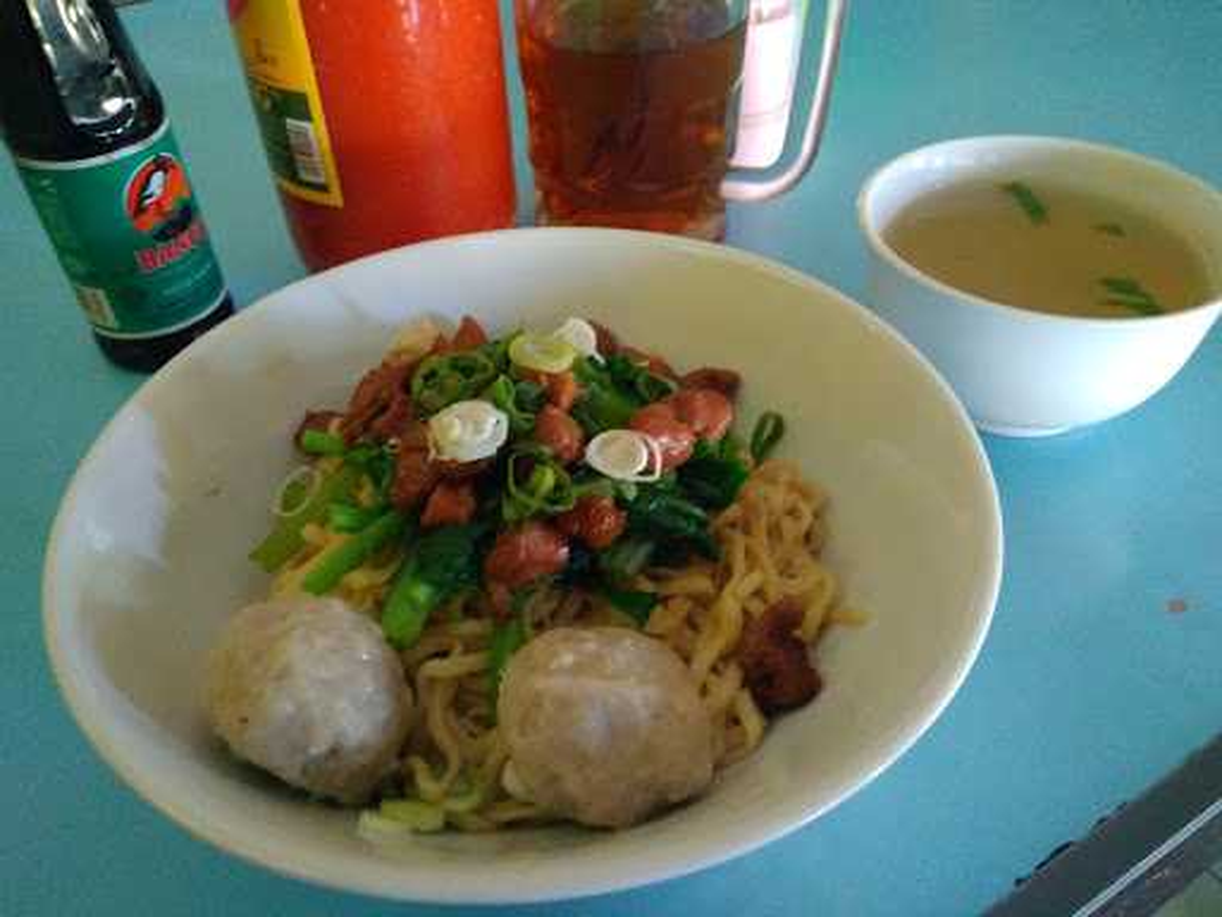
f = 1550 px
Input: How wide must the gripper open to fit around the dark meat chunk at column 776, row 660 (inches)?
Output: 0.5
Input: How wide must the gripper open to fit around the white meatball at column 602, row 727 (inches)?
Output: 1.7
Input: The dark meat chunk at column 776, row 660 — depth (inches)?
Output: 12.3
